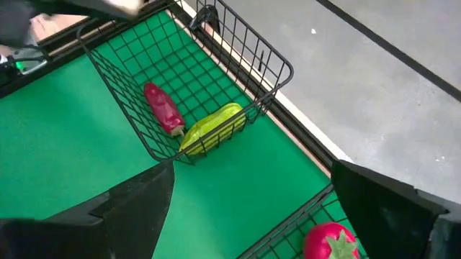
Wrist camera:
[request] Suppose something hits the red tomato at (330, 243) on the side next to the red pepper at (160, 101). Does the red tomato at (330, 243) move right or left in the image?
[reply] right
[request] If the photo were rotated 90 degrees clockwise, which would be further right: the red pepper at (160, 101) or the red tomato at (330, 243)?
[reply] the red pepper
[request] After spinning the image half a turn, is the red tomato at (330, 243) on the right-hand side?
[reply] no
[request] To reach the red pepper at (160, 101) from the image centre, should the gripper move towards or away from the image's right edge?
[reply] away from
